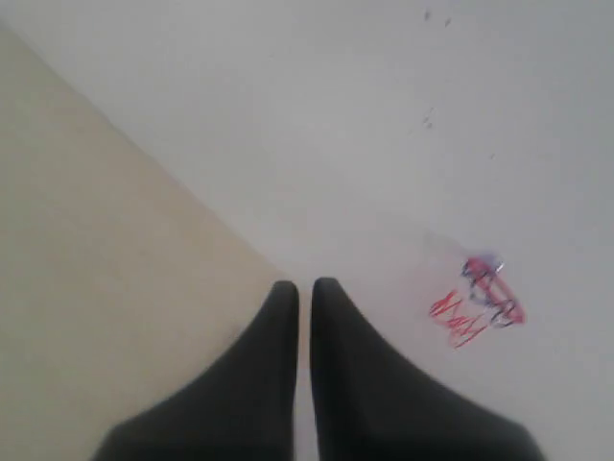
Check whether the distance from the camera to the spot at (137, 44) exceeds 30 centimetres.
Yes
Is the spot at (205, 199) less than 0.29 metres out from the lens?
No
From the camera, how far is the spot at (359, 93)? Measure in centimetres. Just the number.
62.0
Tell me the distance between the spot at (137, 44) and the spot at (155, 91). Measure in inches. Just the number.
2.5
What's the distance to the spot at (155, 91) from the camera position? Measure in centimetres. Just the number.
65.6
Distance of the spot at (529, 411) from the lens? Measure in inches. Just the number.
28.6
